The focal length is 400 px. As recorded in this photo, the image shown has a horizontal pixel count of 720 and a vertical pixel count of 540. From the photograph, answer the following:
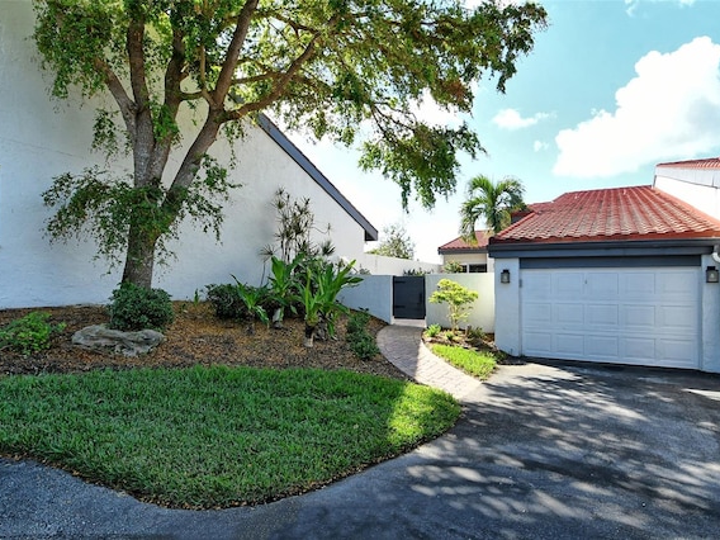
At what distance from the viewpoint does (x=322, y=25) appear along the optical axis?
331 inches

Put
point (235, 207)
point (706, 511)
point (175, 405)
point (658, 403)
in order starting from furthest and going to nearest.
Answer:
1. point (235, 207)
2. point (658, 403)
3. point (175, 405)
4. point (706, 511)

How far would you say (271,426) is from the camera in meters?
4.43

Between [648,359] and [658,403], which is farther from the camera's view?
[648,359]

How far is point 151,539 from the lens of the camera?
268 cm

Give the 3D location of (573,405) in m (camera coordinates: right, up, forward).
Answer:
(3.19, -2.01, 5.86)

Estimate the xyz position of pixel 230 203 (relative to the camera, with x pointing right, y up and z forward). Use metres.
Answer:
(-3.88, 1.99, 12.26)

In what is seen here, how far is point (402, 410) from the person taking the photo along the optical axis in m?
5.27

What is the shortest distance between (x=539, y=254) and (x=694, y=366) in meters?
3.75

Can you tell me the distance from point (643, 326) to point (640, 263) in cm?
136

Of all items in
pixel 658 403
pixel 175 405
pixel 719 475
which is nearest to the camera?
pixel 719 475

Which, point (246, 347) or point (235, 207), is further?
point (235, 207)

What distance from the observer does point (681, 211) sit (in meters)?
9.64

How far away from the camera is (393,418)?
4939 mm

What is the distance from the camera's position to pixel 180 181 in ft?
27.8

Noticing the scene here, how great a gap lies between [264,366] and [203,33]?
5.68 metres

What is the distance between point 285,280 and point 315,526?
22.6 feet

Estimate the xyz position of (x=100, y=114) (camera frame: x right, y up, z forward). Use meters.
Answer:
(-5.72, 3.43, 9.15)

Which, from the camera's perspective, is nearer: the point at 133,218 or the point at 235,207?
the point at 133,218

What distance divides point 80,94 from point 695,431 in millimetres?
12348

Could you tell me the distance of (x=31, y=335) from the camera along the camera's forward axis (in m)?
6.09

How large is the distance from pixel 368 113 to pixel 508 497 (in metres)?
8.79

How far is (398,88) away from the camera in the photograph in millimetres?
9191
